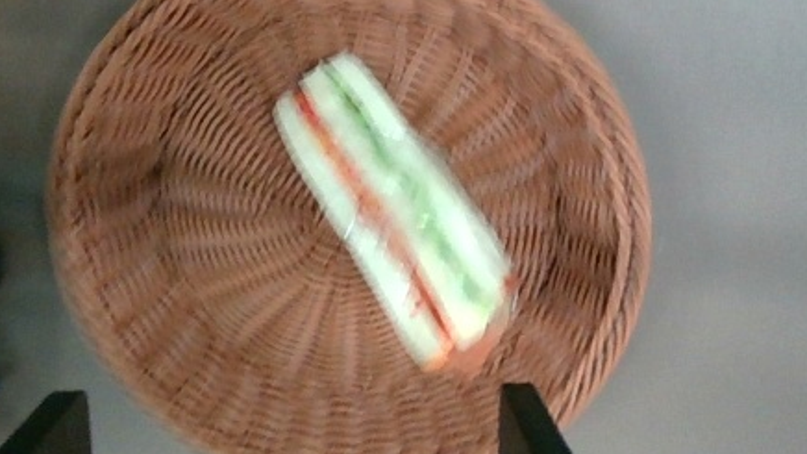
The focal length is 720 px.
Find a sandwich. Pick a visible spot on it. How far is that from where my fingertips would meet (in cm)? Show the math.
Where the fingertips would meet: at (344, 386), depth ≈ 16.3 cm
Sandwich: at (393, 212), depth ≈ 29.4 cm
Forward = object depth − fingertip depth = 29.4 − 16.3 = 13.1 cm
Right of the fingertips ≈ 1.0 cm
Down from the fingertips ≈ -3.0 cm
Distance = √(forward² + right² + down²) = √(13.1² + 1.0² + (-3.0)²) = 13.5 cm
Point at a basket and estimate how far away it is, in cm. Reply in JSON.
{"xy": [173, 260], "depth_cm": 40.1}
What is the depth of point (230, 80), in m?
0.377
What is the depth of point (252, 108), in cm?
37.8
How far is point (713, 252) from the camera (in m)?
0.387
